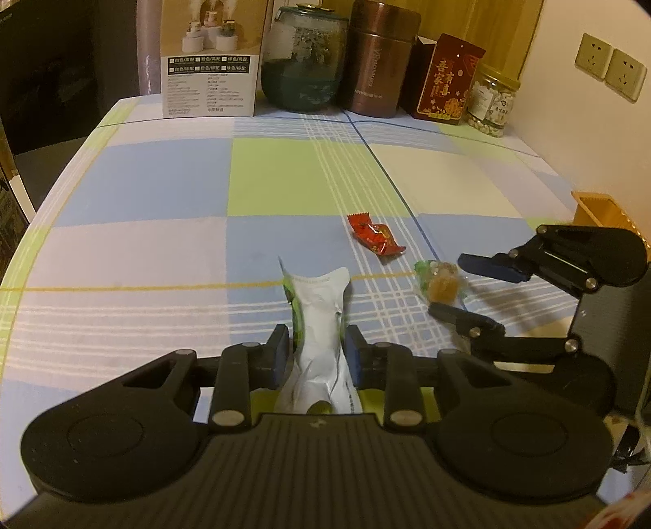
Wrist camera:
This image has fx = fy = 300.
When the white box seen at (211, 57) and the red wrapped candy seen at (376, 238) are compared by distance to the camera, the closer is the red wrapped candy.
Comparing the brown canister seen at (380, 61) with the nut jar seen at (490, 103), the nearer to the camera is the brown canister.
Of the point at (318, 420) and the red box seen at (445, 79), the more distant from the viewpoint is the red box seen at (445, 79).
